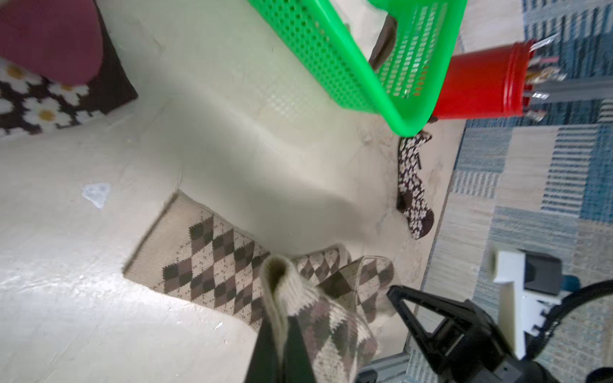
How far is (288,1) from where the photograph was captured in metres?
0.184

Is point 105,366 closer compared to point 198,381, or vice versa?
point 105,366

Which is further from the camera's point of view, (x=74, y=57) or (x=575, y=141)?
(x=575, y=141)

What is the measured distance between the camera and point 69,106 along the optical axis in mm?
140

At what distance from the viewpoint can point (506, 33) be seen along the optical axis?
57.2 centimetres

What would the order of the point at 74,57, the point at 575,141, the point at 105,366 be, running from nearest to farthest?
the point at 74,57, the point at 105,366, the point at 575,141

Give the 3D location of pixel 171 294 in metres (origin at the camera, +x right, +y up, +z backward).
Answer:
(-0.119, -0.085, -0.207)

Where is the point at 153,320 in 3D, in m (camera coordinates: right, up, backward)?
(-0.131, -0.103, -0.200)

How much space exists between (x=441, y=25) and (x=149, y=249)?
1.325 feet

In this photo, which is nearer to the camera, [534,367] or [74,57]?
[74,57]

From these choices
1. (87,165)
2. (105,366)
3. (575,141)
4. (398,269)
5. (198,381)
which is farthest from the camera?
(575,141)

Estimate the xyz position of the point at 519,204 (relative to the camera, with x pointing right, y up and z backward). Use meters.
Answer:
(0.527, -0.029, -0.651)

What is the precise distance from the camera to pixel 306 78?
28.2 cm

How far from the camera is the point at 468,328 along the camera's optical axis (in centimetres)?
25.2

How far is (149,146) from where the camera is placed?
0.593 feet

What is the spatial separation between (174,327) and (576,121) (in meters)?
0.909

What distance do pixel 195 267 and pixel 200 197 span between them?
61 millimetres

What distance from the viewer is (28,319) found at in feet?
0.478

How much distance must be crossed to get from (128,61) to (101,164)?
0.234ft

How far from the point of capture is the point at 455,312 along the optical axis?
0.263 metres

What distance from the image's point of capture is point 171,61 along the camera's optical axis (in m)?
0.184

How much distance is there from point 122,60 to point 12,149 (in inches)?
3.28

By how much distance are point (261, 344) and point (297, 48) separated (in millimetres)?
240
